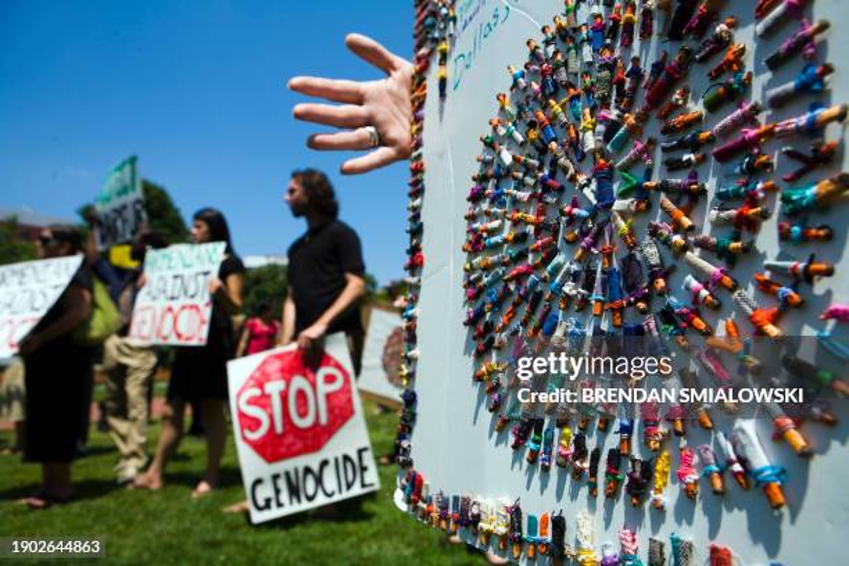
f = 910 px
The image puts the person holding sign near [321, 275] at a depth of 14.7ft.
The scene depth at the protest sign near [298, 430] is 13.8ft.
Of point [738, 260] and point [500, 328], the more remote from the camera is point [500, 328].
